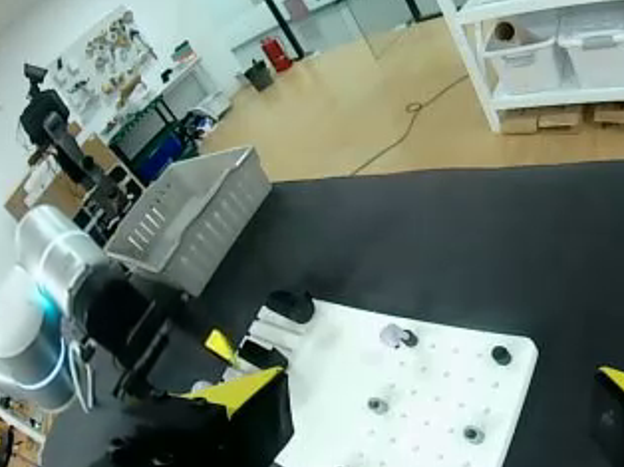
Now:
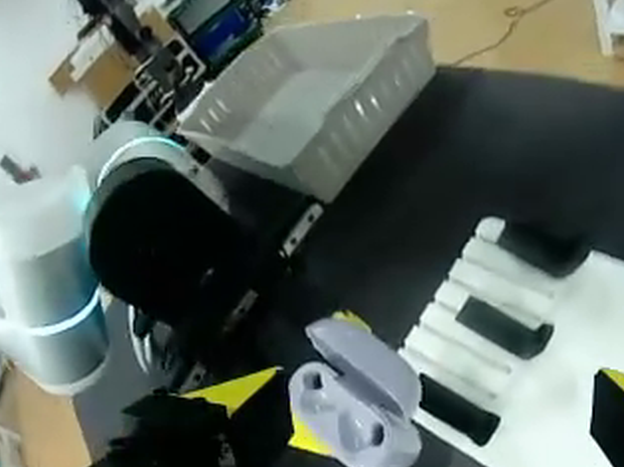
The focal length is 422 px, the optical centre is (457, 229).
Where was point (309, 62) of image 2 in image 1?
[196, 189]
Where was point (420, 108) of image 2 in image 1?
[256, 219]
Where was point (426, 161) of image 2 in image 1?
[252, 258]
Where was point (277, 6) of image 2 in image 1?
[210, 127]
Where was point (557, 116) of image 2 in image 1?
[334, 208]
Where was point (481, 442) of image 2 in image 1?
hidden
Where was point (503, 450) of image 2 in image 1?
hidden
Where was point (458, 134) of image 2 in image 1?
[273, 235]
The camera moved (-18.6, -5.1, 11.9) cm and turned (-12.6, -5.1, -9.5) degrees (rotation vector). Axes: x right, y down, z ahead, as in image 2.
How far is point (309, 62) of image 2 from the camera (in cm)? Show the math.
In image 1: (196, 189)
Lens distortion: too large to triangulate
Depth by eye ≈ 60.5 cm
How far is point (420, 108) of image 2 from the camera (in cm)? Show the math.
In image 1: (256, 219)
Lens distortion: too large to triangulate
Depth by eye ≈ 45.0 cm
